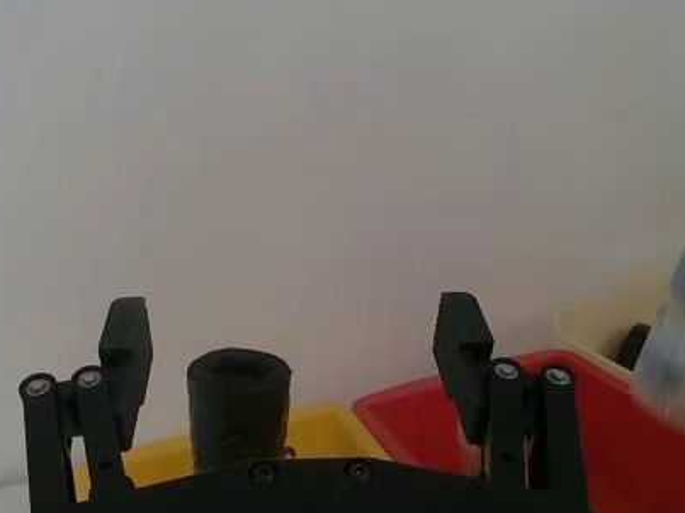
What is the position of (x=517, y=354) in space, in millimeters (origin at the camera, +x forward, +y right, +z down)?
(627, 158, 89)

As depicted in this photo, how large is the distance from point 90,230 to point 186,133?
9.1cm

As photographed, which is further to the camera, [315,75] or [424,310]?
[424,310]

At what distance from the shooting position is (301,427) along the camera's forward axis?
478mm

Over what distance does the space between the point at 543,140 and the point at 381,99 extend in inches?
6.19

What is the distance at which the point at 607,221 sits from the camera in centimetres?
62.9

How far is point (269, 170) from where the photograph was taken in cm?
47.5

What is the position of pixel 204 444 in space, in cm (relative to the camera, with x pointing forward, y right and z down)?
(32.1, -6.7, 9.2)

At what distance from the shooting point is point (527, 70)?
0.545m

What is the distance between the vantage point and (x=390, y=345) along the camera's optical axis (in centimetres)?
55.9

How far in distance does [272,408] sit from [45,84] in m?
0.250

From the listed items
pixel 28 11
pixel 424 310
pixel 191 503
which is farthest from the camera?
pixel 424 310

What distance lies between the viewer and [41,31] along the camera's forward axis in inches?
15.44

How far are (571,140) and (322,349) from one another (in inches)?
10.87

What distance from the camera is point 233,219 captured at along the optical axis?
1.551 ft

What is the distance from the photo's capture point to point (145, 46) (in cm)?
41.9

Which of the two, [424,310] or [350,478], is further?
[424,310]

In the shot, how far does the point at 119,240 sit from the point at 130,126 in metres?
0.077

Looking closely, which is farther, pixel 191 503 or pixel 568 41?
pixel 568 41

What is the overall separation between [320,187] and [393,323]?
134 millimetres

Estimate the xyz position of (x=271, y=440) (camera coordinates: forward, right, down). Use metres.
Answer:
(0.323, -0.035, 0.090)

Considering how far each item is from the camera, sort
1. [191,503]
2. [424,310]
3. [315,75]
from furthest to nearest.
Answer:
[424,310], [315,75], [191,503]

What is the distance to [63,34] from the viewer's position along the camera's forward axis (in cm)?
39.8
